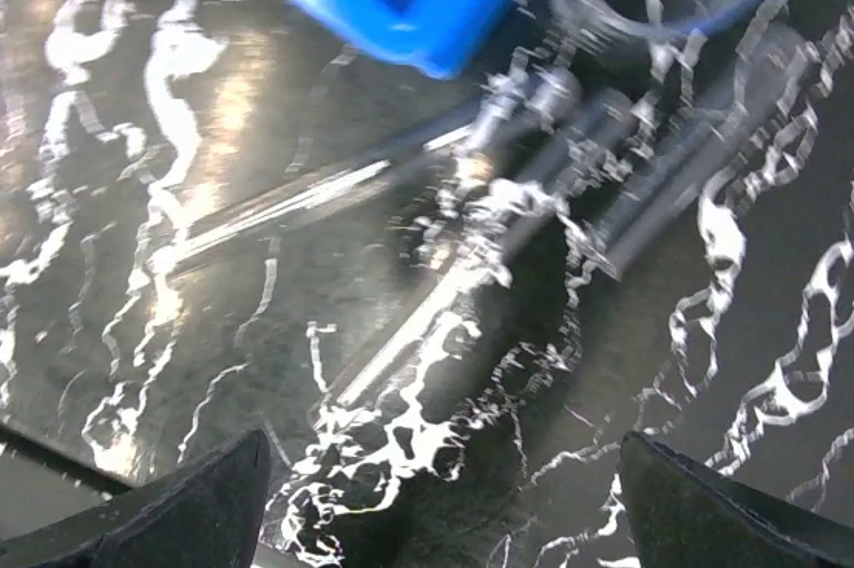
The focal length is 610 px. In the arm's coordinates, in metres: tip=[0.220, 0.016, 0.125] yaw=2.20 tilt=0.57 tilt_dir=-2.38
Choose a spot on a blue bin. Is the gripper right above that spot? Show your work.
Blue bin: pixel (399, 17)
Where the gripper would land: (467, 328)
Gap right in the image ≈ -0.011 m
Gap up in the image ≈ 0.100 m
Image right, in the arm's axes = (cos(yaw), sin(yaw)) = (cos(2.20), sin(2.20)) = (-0.589, 0.808)
Image up, in the arm's axes = (-sin(yaw), cos(yaw)) = (-0.808, -0.589)
Move = gap right * image right + gap up * image up = -0.011 * (-0.589, 0.808) + 0.100 * (-0.808, -0.589) = (-0.074, -0.068) m
Goal = tip + move = (0.220, 0.016) + (-0.074, -0.068) = (0.146, -0.052) m
Length of the move = sqrt((-0.074)^2 + (-0.068)^2) = 0.100 m
Lined up (within 0.02 m)? 0.100 >= 0.02, so no
